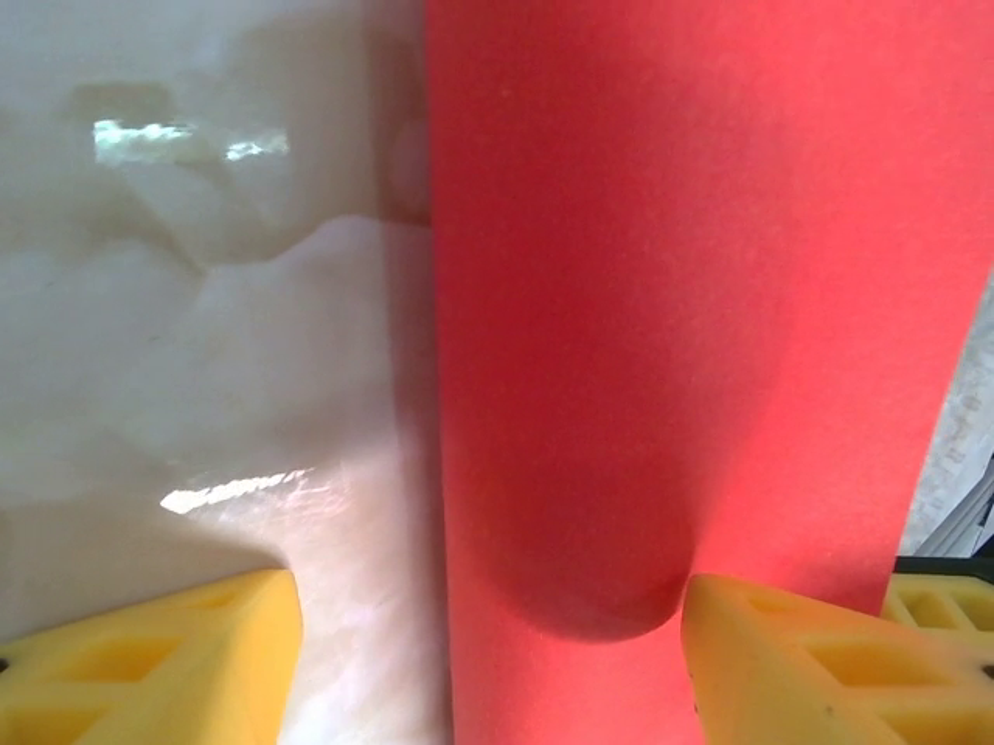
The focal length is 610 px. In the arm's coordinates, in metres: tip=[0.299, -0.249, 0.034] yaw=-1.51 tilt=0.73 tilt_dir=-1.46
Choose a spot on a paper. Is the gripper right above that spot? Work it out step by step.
Paper: pixel (668, 311)
Where the gripper would land: (467, 580)
Gap right in the picture: about 0.019 m
Gap up in the picture: about 0.046 m
Picture right, in the arm's axes = (cos(yaw), sin(yaw)) = (cos(-1.51), sin(-1.51)) = (0.061, -0.998)
Picture up, in the arm's axes = (-sin(yaw), cos(yaw)) = (0.998, 0.061)
Move = gap right * picture right + gap up * picture up = 0.019 * (0.061, -0.998) + 0.046 * (0.998, 0.061) = (0.047, -0.016) m
New position = tip + move = (0.299, -0.249) + (0.047, -0.016) = (0.346, -0.265) m
Length of the move = sqrt(0.047^2 + (-0.016)^2) = 0.050 m
Lined up (within 0.02 m)? 0.050 >= 0.02, so no
